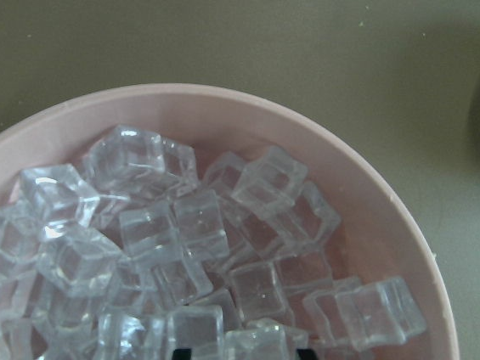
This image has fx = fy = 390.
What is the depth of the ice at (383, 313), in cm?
15.1
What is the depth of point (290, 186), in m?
0.170
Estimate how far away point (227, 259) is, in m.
0.187
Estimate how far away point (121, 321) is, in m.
0.170
